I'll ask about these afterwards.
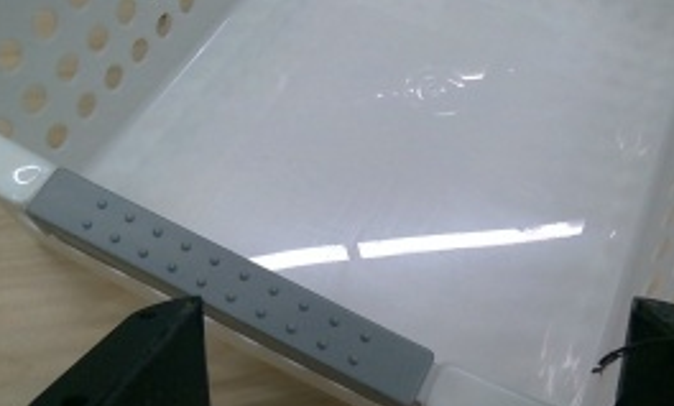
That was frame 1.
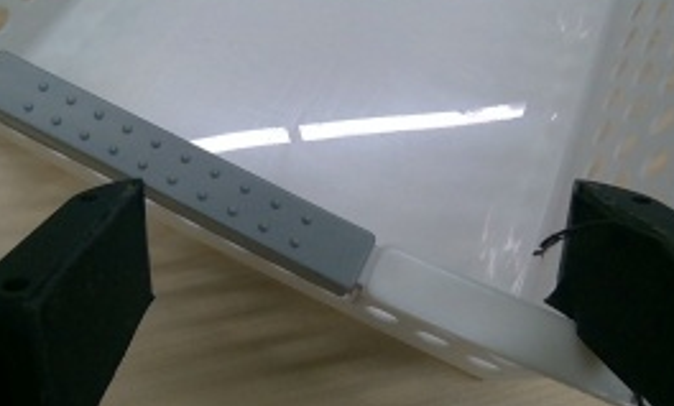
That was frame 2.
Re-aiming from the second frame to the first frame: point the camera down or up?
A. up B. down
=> A. up
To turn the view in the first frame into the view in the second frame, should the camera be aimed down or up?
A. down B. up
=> A. down
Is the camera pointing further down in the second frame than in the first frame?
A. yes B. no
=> A. yes
